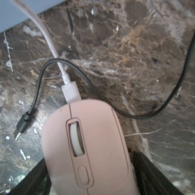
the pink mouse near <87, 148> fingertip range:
3.4 cm
